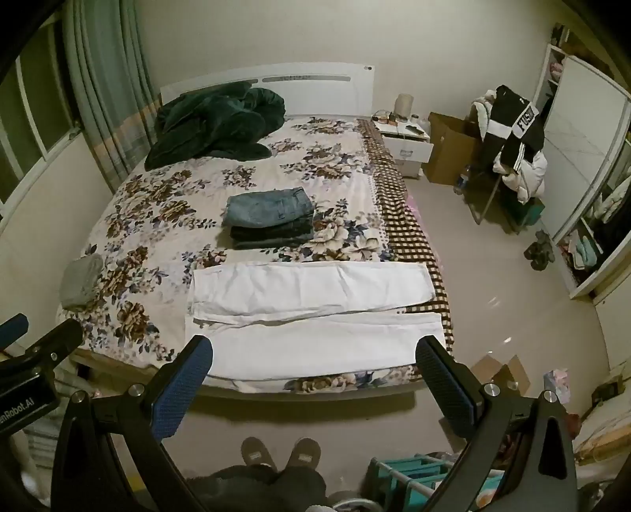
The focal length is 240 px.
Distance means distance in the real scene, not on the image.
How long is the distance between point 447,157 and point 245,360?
2.31 metres

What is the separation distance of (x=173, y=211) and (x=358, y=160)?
1.10m

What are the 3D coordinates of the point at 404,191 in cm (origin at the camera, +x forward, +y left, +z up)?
(120.6, -48.3, 41.8)

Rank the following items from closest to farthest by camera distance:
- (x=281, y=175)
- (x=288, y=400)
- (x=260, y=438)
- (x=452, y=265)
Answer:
(x=288, y=400) → (x=260, y=438) → (x=281, y=175) → (x=452, y=265)

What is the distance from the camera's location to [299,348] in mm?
776

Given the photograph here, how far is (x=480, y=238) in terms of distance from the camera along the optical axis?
5.878 feet

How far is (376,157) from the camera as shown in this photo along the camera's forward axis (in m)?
1.41

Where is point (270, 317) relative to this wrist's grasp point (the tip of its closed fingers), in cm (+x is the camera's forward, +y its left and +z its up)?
(69.0, 15.3, -12.8)

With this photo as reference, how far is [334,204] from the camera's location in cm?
112.1

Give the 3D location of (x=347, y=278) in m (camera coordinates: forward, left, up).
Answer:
(0.894, -0.120, -0.033)

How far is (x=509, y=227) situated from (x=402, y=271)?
198.7 centimetres

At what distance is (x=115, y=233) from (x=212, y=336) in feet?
2.97

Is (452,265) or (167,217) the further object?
(452,265)

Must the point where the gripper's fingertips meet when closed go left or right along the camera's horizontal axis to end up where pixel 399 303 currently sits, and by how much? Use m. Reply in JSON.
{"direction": "right", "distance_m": 0.306}

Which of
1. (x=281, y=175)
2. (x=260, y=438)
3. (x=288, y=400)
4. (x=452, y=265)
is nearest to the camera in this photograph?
(x=288, y=400)

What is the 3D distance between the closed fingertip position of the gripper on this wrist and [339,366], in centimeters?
68.8

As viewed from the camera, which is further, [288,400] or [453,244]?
[453,244]

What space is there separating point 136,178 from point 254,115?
96.2 cm

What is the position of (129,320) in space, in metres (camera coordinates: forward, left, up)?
(0.774, 0.758, -0.209)

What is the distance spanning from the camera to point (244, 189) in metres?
1.20

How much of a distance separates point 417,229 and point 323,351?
692 mm

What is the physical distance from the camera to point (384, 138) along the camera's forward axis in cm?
173.2

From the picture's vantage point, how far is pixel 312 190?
1185 millimetres

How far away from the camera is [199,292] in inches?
33.34

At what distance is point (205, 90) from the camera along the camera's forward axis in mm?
1531

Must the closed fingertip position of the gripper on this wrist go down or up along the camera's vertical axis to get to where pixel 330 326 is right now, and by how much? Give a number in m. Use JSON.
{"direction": "down", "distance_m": 0.157}

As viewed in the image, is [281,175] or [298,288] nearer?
[298,288]
